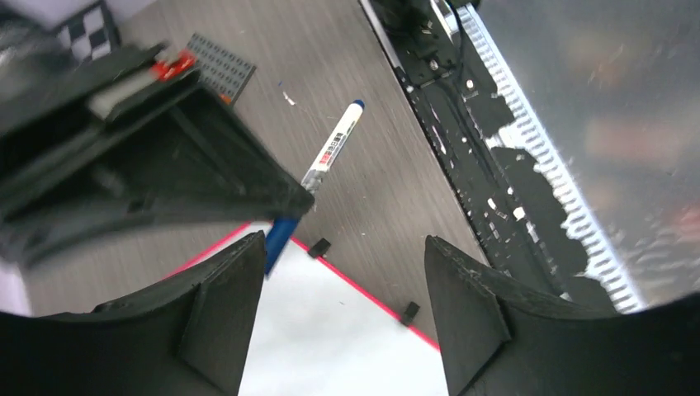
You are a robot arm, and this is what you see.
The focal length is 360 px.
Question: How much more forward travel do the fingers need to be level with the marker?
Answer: ~35 mm

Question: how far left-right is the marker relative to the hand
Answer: left: 35 mm

